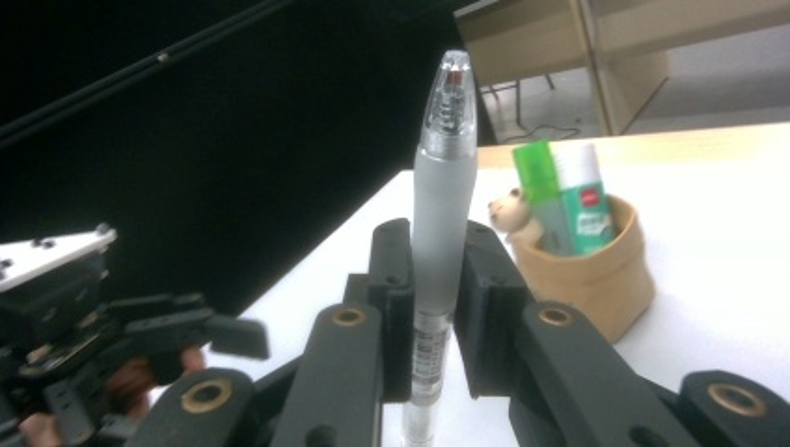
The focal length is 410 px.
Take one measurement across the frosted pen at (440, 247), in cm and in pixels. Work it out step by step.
Actual size ≈ 1.1 cm
Opposite edges: (412, 246), (463, 249)
Size in the image = sqrt((463 - 412)^2 + (249 - 246)^2) = 51 px
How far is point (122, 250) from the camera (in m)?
1.019
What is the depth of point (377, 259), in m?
0.084
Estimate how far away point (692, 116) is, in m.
1.594
